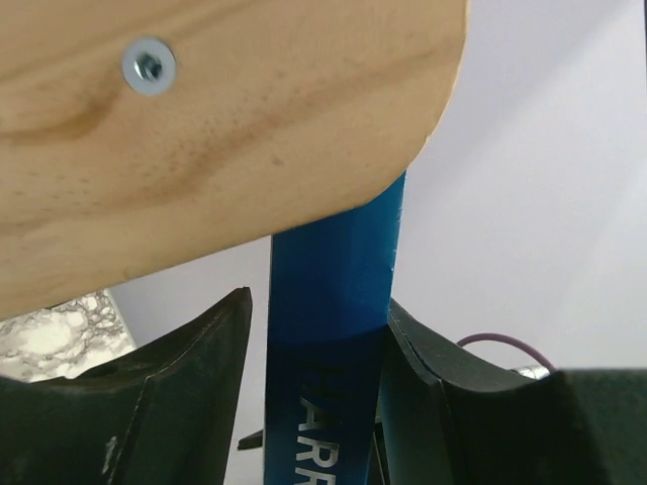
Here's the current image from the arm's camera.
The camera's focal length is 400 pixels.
[request] From this vantage point, how far off is the spot at pixel <296, 417>? A rough figure will do.
[reply] Approx. 117 mm.
[request] Depth of the spot at pixel <122, 380> from the viewer? A rough figure will do.
[reply] Approx. 66 mm.
[request] Verify: the spot at pixel <338, 205> has smaller depth from the camera than the spot at pixel <259, 288>.
[reply] Yes.
[request] For the log: distance between the spot at pixel <529, 244> and the spot at pixel <122, 380>? A rough figure will do.
[reply] Approx. 728 mm.
[request] For this image, determine the depth of the spot at pixel <238, 152>. A rough figure will do.
[reply] Approx. 70 mm.
[request] Looking from the camera, how much further away is the spot at pixel <529, 244> than the spot at pixel <289, 110>? A rough figure will do.
[reply] Approx. 614 mm.
[request] The spot at pixel <238, 152> is how far from the spot at pixel <338, 205>? A rough figure will do.
[reply] Approx. 21 mm.
